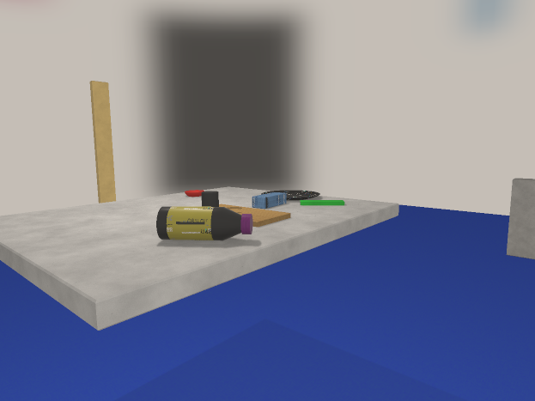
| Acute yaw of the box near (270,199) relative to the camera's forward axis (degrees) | 35 degrees |
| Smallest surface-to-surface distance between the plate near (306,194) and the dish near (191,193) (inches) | 6.5 inches |
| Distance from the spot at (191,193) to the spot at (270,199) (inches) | 10.8 inches |
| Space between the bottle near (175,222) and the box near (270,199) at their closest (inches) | 9.6 inches |
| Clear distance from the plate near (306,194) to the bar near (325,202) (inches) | 0.7 inches |
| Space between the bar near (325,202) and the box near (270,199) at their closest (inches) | 1.3 inches |
